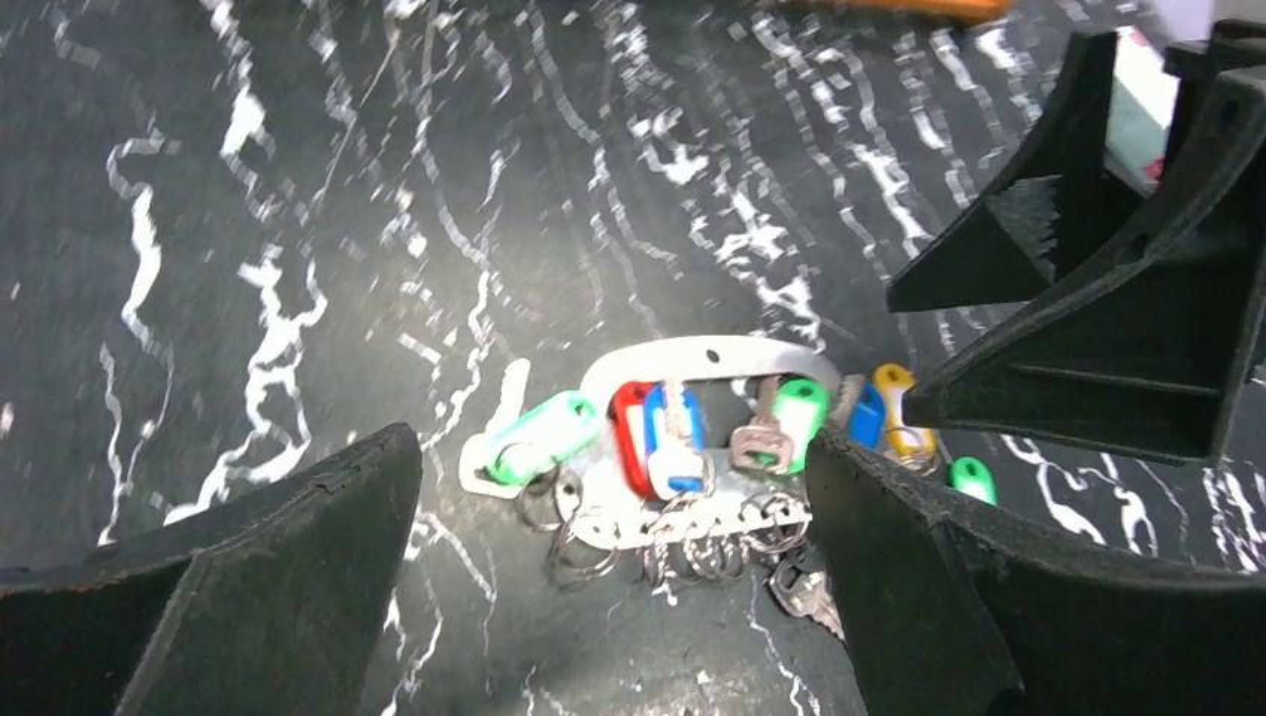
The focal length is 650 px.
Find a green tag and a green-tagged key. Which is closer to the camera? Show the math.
Green tag: pixel (556, 428), depth: about 24.3 cm
Green-tagged key: pixel (969, 473), depth: about 30.0 cm
Compare the depths: 24.3 < 30.0
Closer to the camera: green tag
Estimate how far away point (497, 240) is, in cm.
27.1
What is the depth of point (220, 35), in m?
0.267
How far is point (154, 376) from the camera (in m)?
0.212
